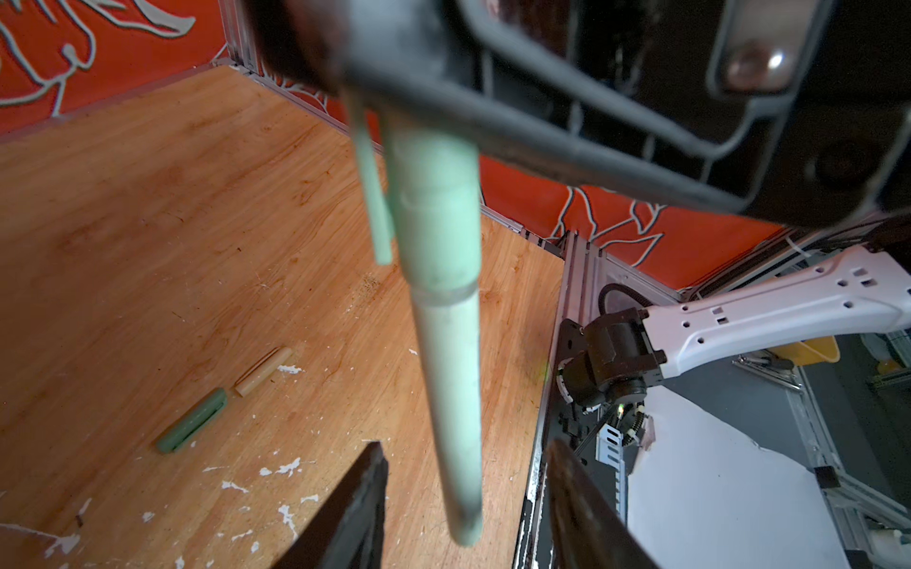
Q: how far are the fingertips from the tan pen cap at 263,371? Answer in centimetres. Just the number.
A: 31.1
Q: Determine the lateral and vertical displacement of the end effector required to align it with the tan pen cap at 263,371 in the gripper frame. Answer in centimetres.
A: left: 20.2; down: 14.2
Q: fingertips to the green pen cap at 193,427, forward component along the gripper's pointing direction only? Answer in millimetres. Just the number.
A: 136
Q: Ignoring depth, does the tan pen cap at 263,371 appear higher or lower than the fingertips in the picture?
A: higher
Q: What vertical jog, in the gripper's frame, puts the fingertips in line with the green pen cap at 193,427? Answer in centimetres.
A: down: 15.6
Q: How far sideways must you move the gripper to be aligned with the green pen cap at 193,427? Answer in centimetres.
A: left: 24.1
